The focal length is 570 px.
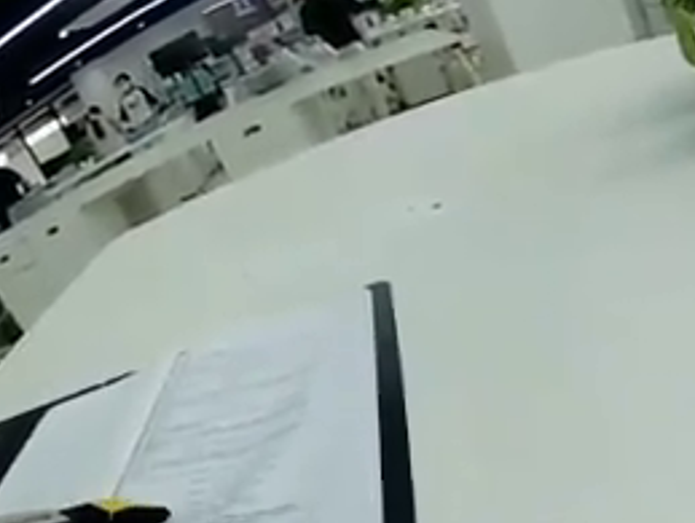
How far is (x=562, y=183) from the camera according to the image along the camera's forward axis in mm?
538

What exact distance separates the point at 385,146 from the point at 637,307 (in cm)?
65.6

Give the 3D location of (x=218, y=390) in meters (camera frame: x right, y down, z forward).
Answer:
(-0.096, 0.097, 0.412)

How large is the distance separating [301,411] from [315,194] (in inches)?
20.45

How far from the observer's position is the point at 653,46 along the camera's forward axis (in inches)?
37.63

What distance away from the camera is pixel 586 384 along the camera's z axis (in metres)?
0.29

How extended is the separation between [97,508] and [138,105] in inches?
237.15

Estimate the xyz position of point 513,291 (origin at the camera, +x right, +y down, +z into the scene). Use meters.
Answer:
(0.121, 0.018, 0.401)

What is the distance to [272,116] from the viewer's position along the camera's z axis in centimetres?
244.4

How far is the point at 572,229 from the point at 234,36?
5.11 metres

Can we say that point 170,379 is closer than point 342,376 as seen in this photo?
No

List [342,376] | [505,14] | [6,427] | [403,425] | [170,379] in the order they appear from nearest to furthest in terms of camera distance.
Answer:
[403,425] < [342,376] < [170,379] < [6,427] < [505,14]

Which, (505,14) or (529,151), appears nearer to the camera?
(529,151)

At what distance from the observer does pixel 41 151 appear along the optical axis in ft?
17.59

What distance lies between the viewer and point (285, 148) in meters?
2.48

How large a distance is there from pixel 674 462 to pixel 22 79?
6.59m

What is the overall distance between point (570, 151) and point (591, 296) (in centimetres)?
30.2

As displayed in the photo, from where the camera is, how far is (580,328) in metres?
0.34

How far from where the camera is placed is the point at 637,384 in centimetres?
27.4

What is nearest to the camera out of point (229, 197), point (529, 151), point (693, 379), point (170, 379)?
point (693, 379)

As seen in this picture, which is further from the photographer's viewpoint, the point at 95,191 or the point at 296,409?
the point at 95,191

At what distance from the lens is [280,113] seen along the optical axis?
244.1cm

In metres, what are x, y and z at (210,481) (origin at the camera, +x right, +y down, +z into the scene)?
(-0.081, 0.133, 0.317)
